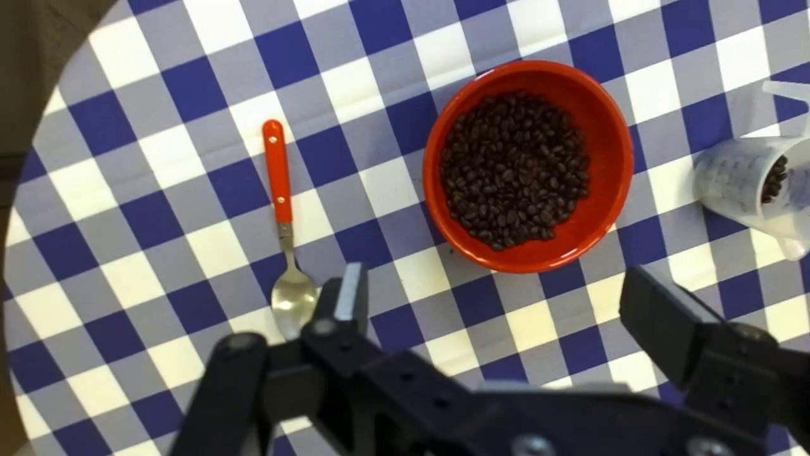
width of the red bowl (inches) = 6.4
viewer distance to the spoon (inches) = 15.9
